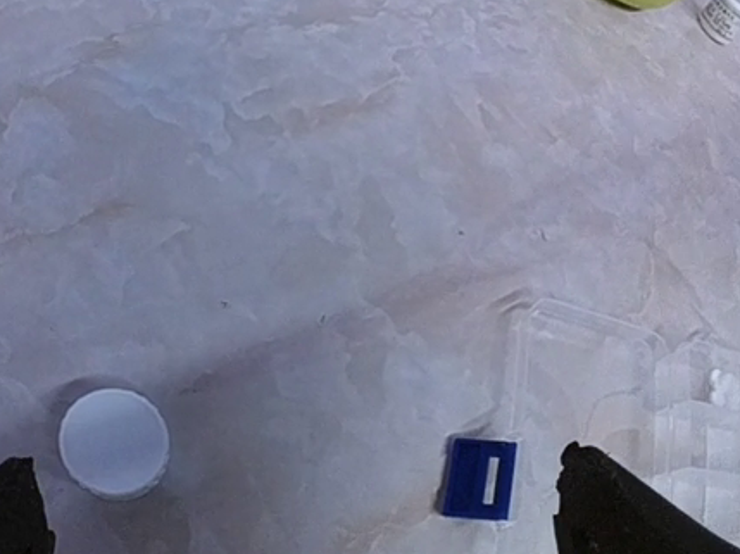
To slide the round white cap near (112, 437) to the nearest side edge of the photo, which way should it move, left or right?
(1) right (2) left
2

Would it be false to say the small white bottle near (727, 11) is to the right of the round white cap near (112, 437) from the camera's view?
(1) no (2) yes
1

Where would the small white bottle near (727, 11) land, top or bottom, once the image is given a quarter-turn clockwise?
(1) bottom (2) top
1

Imagine walking toward the camera from a point far beyond both objects along its line of sight. Which would you reach second, the small white bottle near (727, 11) or the round white cap near (112, 437)?
(1) the small white bottle (2) the round white cap
2

